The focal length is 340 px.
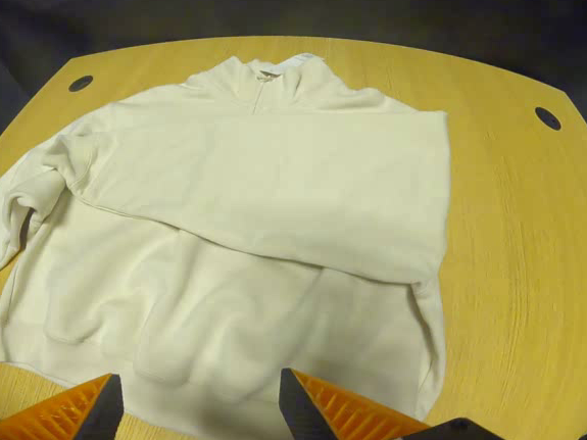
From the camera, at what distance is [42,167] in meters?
0.343

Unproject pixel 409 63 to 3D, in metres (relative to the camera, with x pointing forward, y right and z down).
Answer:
(0.481, 0.219, -0.293)

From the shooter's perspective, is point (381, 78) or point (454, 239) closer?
point (454, 239)

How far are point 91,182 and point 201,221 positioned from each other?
173 mm

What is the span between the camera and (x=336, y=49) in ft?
1.658

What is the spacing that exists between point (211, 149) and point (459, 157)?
0.300 m

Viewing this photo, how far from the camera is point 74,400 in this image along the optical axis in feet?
0.295

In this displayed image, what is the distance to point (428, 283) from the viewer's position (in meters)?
0.250

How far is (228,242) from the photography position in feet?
0.940

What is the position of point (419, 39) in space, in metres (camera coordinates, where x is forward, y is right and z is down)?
(0.492, 0.261, -0.367)

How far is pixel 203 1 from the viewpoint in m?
0.466

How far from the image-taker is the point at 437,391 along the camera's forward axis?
0.218m

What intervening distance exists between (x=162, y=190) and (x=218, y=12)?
0.440 m

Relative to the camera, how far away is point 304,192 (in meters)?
0.320

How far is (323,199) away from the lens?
12.37 inches

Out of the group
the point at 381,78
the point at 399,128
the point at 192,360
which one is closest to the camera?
the point at 192,360

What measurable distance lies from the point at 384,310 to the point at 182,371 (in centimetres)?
17.2

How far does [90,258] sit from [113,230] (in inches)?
1.80

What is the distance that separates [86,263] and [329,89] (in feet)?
1.266

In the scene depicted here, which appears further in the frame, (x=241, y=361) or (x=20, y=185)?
(x=20, y=185)

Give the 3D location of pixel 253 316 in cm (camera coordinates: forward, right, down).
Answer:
(25.3, -2.9, 8.8)

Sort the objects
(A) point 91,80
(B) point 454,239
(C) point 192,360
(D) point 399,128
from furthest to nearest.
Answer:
(A) point 91,80, (D) point 399,128, (B) point 454,239, (C) point 192,360
